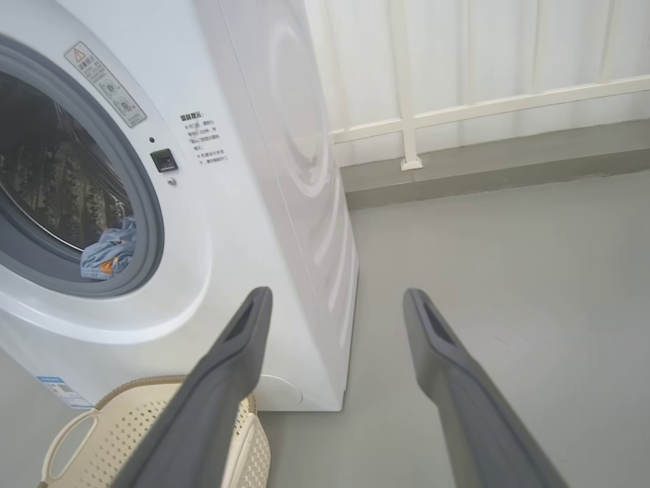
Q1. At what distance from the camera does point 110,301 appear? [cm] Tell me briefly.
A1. By my estimate, point 110,301 is 48.9 centimetres from the camera.

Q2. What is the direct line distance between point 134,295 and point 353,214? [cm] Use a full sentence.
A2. The vector from point 134,295 to point 353,214 has a length of 83.8 centimetres.

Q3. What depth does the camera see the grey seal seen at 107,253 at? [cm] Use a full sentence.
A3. The image puts the grey seal seen at 107,253 at a depth of 47.5 centimetres.

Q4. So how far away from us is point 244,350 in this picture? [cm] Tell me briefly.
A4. Point 244,350 lies at roughly 7.9 centimetres from the camera.

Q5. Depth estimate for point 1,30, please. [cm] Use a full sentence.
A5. In this image, the depth of point 1,30 is roughly 30.3 centimetres.

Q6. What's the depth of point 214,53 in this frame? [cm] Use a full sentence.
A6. From the viewpoint of this photo, point 214,53 is 28.4 centimetres away.

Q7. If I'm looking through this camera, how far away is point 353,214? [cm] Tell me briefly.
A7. Looking through the camera, point 353,214 is about 120.2 centimetres away.

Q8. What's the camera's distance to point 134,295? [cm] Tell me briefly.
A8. Point 134,295 sits 47.5 centimetres from the camera.

